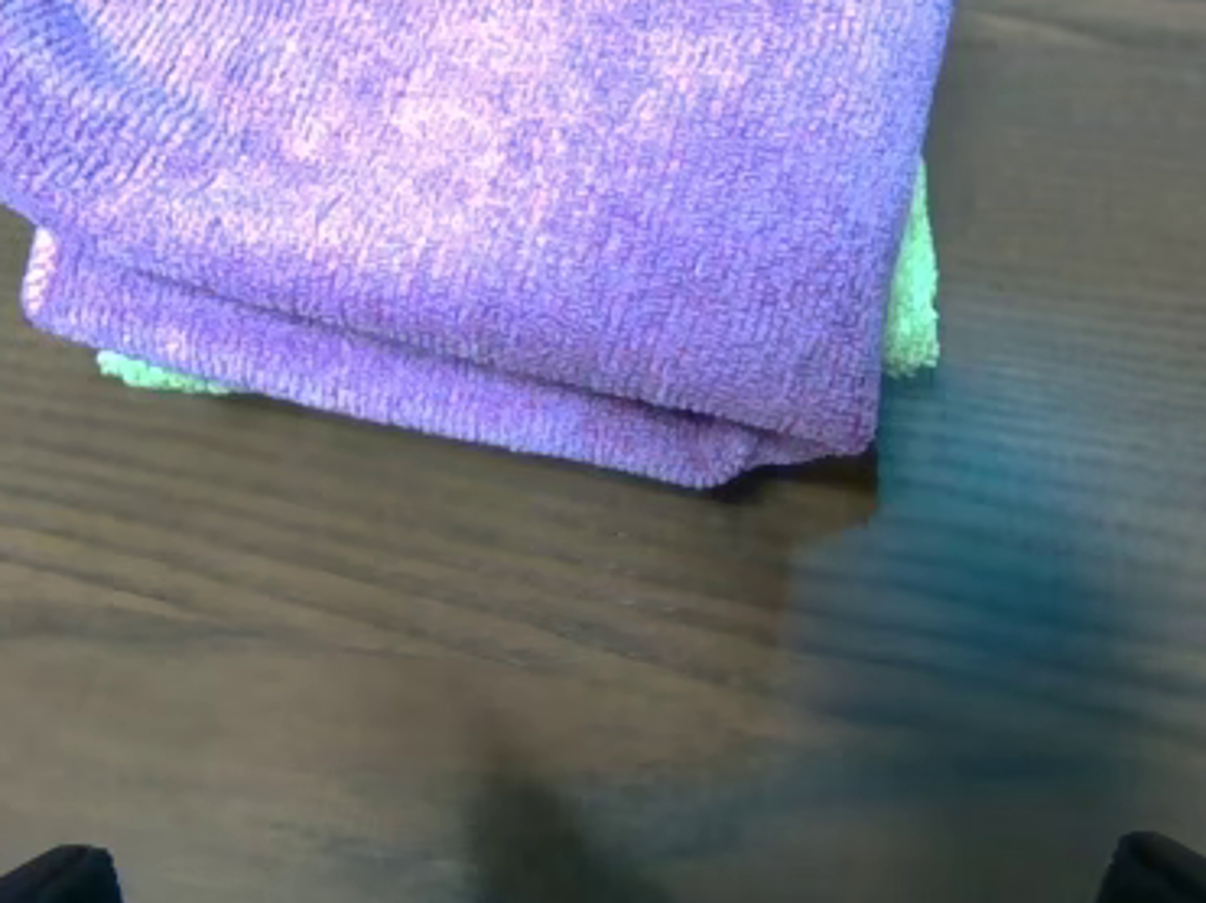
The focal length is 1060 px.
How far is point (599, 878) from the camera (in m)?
0.176
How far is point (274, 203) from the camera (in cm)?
15.9
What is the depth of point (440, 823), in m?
0.183
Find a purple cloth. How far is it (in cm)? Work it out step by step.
Pixel: (463, 186)
Edge pixels: (14, 209), (905, 209)
Span in the image = 905 - 14 = 891 px
Actual span ≈ 13.2 cm
Distance = focal length * actual span / span in the image = 1060 * 13.2 / 891 = 15.7 cm
